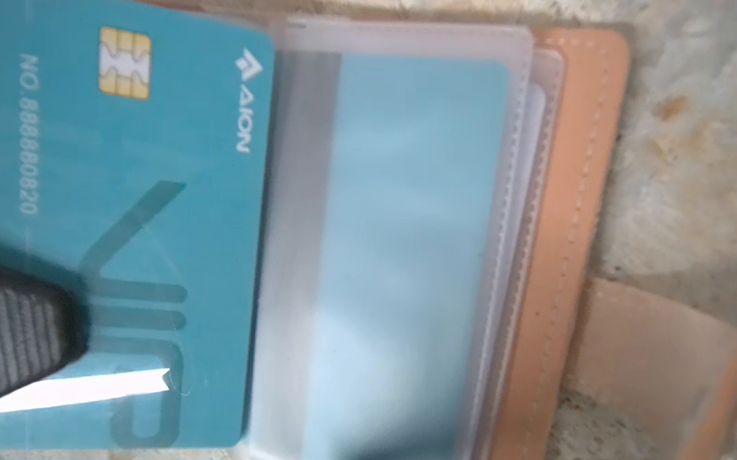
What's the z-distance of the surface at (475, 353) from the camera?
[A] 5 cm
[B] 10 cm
B
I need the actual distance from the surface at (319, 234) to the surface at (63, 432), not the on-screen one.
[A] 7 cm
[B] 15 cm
A
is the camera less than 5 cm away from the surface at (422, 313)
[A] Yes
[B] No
B
